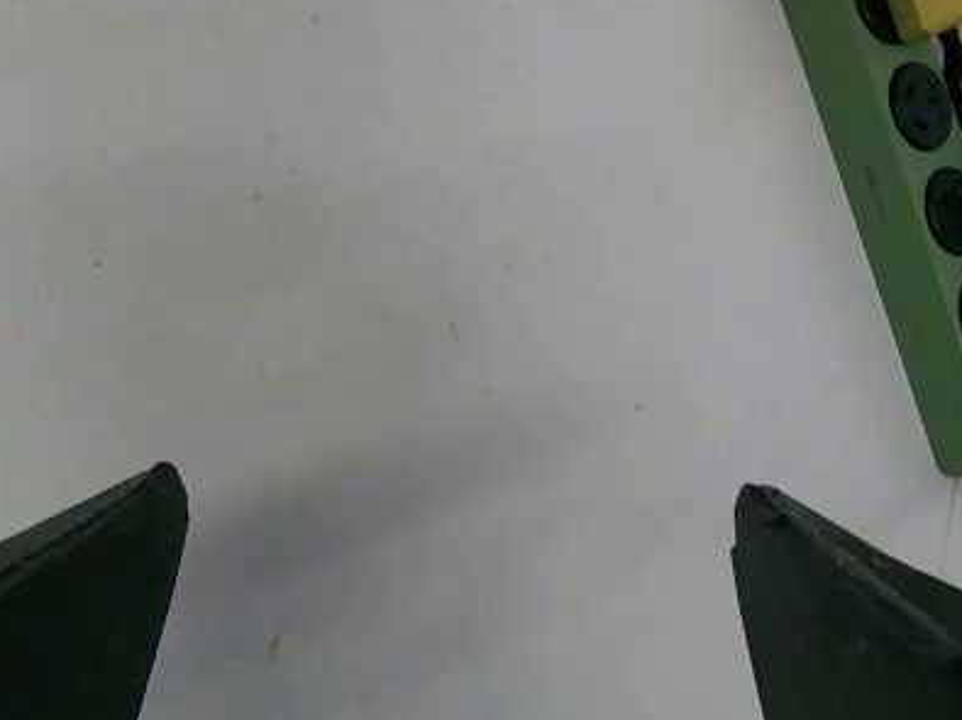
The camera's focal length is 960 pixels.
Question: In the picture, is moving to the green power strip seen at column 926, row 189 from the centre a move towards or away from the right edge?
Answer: towards

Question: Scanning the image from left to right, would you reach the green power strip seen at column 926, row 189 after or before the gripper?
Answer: after

